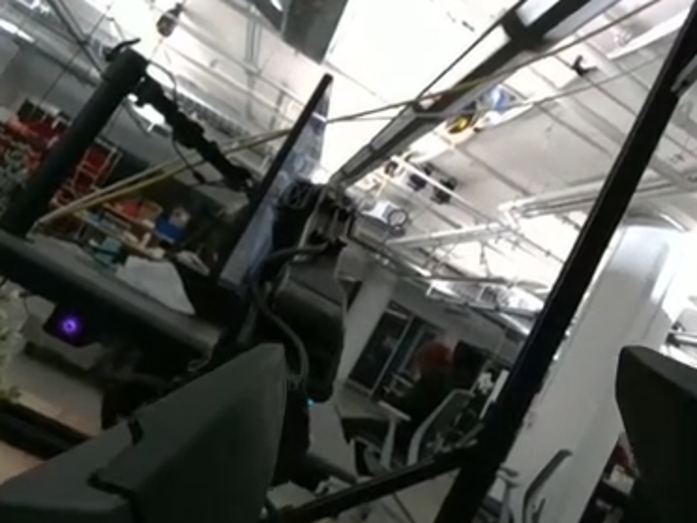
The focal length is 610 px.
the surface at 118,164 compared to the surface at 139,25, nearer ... The surface at 118,164.
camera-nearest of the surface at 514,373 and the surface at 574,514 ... The surface at 514,373.
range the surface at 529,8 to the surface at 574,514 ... 291 cm.
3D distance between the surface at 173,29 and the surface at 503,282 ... 345 cm.
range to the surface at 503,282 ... 512 cm.
